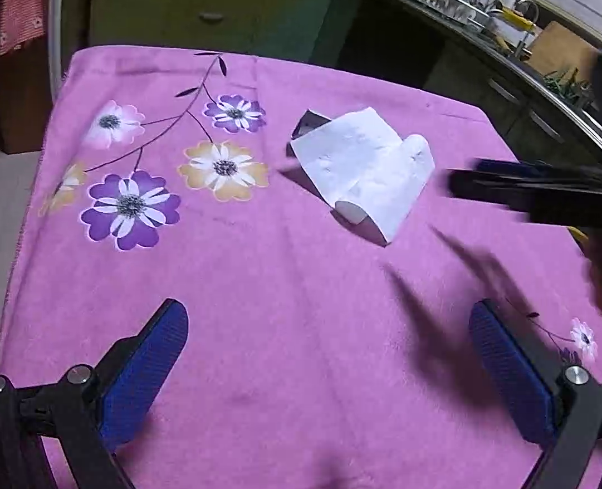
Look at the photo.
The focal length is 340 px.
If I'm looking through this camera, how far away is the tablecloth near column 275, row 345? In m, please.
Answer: 0.188 m
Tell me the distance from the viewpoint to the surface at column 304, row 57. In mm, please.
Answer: 1775 mm
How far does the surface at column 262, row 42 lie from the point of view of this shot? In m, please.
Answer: 1.607 m
